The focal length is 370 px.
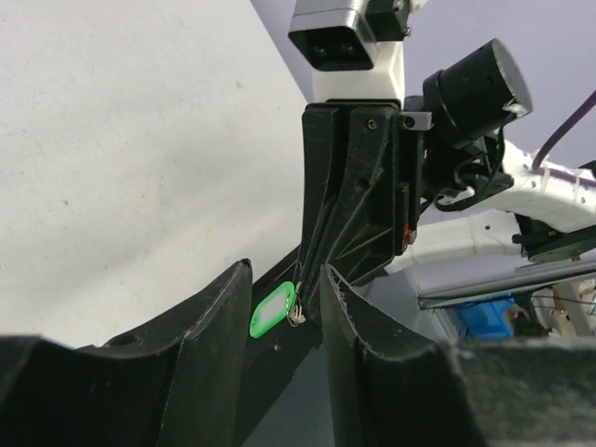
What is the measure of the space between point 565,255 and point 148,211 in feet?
1.814

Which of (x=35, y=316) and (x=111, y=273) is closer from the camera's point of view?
(x=35, y=316)

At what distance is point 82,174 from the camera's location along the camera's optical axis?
0.450 meters

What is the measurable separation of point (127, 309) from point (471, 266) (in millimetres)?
721

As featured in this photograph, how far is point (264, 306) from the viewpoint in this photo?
0.208 meters

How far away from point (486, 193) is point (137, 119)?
46.3cm

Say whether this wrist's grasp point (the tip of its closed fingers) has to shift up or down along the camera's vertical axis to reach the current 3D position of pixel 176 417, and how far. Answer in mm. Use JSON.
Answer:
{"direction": "down", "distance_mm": 16}

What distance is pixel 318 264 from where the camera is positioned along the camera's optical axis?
20.5 centimetres

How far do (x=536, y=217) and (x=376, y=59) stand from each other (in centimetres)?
31.4

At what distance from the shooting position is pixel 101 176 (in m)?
0.464

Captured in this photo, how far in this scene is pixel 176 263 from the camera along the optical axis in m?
0.501

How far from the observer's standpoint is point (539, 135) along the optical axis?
26.08 inches

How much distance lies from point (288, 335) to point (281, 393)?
3.40 inches

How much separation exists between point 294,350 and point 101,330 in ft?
0.965

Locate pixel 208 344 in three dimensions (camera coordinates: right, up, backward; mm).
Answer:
(-20, -26, -82)

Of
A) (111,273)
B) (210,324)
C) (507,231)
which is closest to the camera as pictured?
(210,324)

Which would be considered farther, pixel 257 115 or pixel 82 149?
pixel 257 115

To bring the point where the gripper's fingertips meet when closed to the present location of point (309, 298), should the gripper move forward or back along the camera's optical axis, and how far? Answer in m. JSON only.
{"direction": "forward", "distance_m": 0.052}

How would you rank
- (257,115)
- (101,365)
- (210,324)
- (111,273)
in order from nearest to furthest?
1. (101,365)
2. (210,324)
3. (111,273)
4. (257,115)

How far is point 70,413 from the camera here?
1.54 inches

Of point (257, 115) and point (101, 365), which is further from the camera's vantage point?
point (257, 115)

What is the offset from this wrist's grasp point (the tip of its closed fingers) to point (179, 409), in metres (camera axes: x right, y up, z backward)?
(-0.015, -0.015, 0.086)

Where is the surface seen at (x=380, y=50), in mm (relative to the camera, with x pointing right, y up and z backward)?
(48, 100, -206)

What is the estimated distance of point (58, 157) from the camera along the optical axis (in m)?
0.436

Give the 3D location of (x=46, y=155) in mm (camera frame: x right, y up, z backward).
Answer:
(-295, 84, -427)

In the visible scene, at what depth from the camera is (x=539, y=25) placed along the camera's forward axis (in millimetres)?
600

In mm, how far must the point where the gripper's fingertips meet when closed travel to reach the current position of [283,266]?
488
